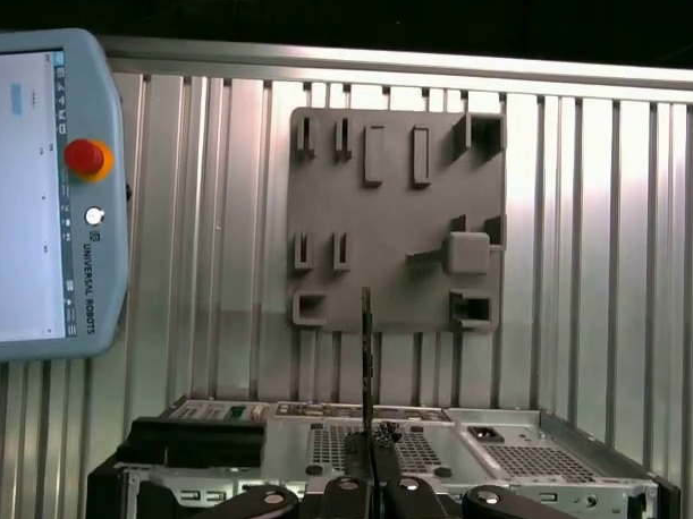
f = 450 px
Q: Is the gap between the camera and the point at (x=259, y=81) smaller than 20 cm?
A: no
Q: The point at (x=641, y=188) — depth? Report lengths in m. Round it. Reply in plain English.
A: From the lens, the point at (x=641, y=188) is about 0.46 m away.
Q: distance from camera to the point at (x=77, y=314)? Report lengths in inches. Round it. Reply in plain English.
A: Along the camera's viewing axis, the point at (x=77, y=314) is 15 in out.
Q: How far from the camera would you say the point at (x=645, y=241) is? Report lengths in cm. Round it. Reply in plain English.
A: The point at (x=645, y=241) appears at a camera distance of 46 cm.
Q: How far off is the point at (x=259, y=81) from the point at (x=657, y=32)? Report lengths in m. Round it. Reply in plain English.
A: The straight-line distance between the point at (x=657, y=32) and the point at (x=259, y=81) is 1.40 m.
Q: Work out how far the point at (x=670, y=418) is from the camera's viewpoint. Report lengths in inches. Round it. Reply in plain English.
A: The distance from the camera to the point at (x=670, y=418) is 18 in.
